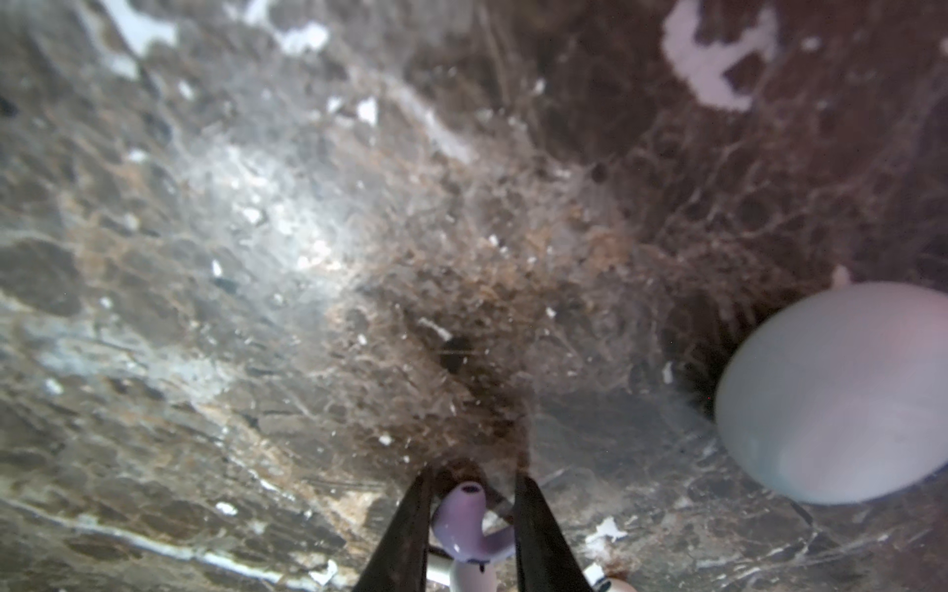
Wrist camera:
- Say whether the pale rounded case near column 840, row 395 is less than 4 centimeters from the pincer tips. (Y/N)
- N
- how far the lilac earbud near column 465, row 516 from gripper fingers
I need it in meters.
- The fingertips are 0.006 meters from the lilac earbud near column 465, row 516.
